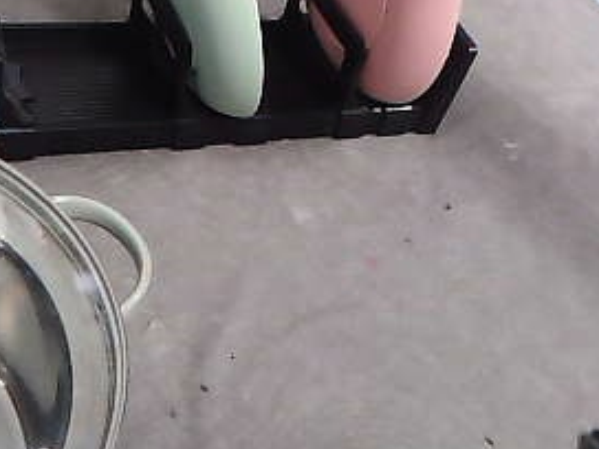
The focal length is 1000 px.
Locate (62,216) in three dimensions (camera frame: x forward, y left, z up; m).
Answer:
(0.412, 0.099, 0.003)

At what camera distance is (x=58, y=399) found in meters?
0.389

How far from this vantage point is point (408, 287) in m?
0.647

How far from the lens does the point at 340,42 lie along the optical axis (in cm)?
70.3

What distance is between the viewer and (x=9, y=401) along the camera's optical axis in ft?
1.487

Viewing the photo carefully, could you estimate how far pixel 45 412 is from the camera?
16.18 inches

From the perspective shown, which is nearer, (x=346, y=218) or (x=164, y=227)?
(x=164, y=227)

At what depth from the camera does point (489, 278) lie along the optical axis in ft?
2.217

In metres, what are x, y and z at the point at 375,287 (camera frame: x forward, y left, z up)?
(0.639, -0.048, -0.040)

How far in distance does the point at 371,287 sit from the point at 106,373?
0.291 meters

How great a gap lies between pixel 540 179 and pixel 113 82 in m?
0.327

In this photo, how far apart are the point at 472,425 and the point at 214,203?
211mm

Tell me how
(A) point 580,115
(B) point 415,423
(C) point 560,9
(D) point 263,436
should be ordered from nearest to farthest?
(D) point 263,436
(B) point 415,423
(A) point 580,115
(C) point 560,9

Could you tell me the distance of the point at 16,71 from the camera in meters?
0.666

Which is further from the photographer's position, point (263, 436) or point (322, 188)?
point (322, 188)

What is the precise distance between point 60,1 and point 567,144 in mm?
414

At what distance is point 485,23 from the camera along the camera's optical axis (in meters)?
0.910

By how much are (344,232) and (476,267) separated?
92 mm

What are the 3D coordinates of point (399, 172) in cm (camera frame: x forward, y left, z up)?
(72.7, -7.2, 3.7)

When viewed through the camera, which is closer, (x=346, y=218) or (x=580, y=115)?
(x=346, y=218)

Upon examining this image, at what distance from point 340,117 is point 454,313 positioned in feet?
0.548

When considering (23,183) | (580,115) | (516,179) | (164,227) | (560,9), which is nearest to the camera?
(23,183)

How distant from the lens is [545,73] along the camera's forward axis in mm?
879
